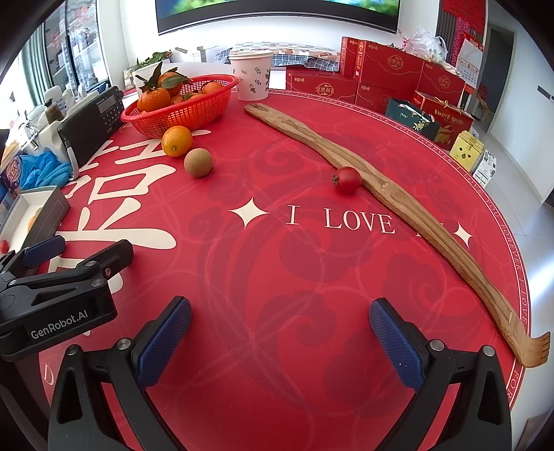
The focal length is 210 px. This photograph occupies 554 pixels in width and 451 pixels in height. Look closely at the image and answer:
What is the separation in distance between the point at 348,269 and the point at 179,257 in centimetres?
10.8

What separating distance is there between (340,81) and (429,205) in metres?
1.203

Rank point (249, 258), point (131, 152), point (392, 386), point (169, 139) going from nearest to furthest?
point (392, 386), point (249, 258), point (169, 139), point (131, 152)

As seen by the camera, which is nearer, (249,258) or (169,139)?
(249,258)

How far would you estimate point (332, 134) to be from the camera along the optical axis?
222mm

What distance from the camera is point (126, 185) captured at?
17.7cm

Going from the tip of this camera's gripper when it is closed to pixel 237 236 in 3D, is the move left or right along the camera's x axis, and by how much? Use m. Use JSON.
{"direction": "left", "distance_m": 0.029}

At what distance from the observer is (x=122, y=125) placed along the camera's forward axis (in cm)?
29.0

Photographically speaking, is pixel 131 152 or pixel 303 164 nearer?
pixel 303 164

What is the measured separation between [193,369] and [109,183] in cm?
21.8

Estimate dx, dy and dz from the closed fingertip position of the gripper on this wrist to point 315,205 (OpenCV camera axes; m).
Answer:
(0.026, -0.060, 0.026)

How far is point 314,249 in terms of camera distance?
0.439 feet

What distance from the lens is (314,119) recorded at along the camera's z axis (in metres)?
0.245

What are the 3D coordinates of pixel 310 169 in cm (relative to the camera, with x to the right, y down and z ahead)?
(2.7, -6.0, 18.1)

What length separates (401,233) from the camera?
14.1 cm

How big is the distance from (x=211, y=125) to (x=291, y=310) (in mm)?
243

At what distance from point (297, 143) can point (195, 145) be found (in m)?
0.114

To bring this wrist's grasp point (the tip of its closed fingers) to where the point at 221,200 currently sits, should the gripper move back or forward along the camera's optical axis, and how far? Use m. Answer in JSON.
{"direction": "forward", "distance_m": 0.030}

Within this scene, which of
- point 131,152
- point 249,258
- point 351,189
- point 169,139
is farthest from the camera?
point 131,152

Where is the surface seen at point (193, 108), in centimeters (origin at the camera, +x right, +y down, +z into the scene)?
(-9.6, -14.3, 19.3)

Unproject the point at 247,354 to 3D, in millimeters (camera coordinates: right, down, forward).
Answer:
(-16, 60, 97)

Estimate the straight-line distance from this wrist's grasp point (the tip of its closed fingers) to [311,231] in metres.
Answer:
0.047

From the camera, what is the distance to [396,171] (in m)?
0.186

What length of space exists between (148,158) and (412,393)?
0.315 meters

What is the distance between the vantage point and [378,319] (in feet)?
0.310

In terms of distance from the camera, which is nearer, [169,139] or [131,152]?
[169,139]

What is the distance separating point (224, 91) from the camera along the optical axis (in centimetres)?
19.9
